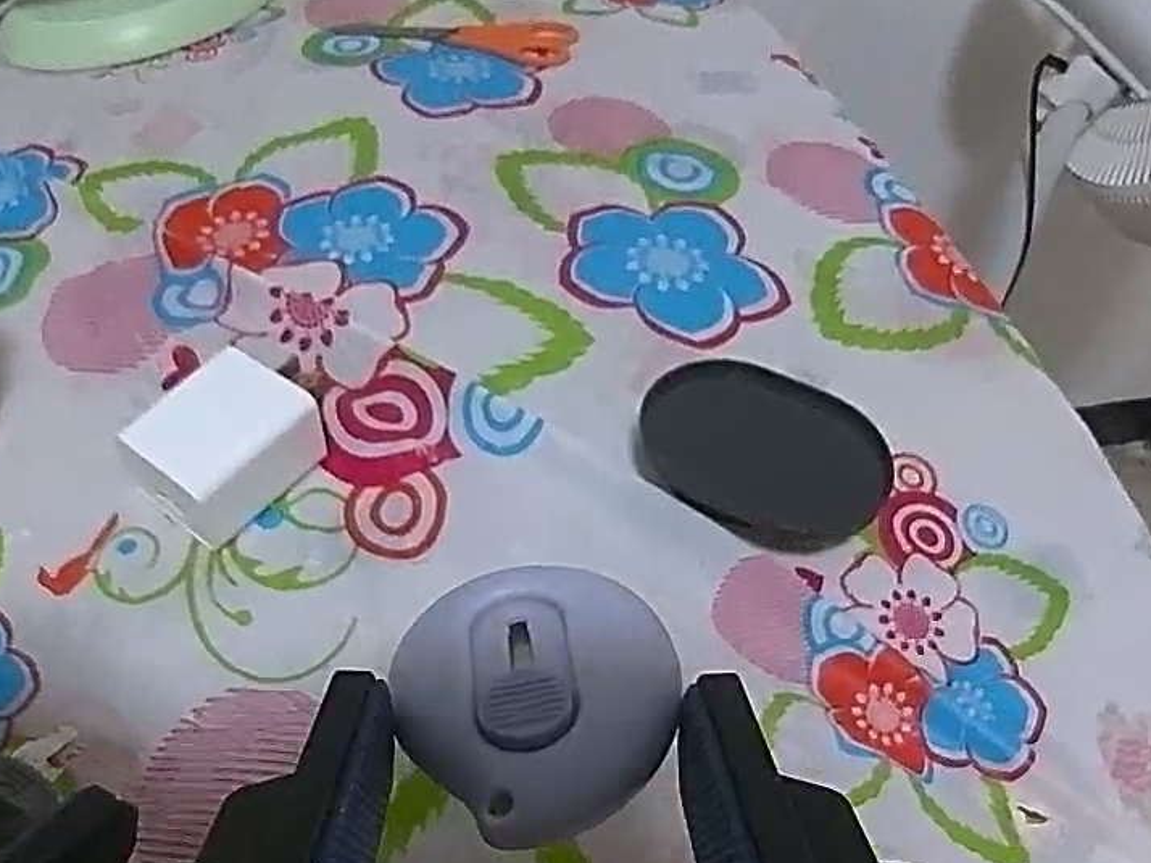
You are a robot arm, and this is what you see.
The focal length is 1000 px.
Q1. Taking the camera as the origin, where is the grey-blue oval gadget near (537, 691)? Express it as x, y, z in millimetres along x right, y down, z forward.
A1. 1, 29, 120

